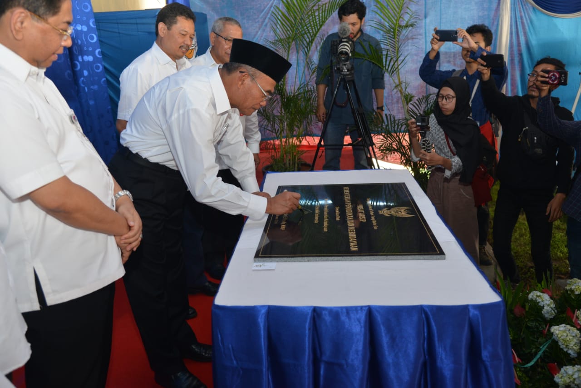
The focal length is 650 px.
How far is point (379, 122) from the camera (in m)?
4.90
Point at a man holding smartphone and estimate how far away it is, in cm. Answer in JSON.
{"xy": [479, 110], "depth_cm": 397.8}
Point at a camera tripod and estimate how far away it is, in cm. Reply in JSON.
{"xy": [357, 116], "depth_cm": 468.7}
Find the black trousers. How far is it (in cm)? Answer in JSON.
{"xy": [156, 259], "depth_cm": 277.2}
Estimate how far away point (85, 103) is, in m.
4.83
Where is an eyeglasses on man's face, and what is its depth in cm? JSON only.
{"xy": [61, 31], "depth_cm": 210.1}
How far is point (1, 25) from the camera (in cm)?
203.8
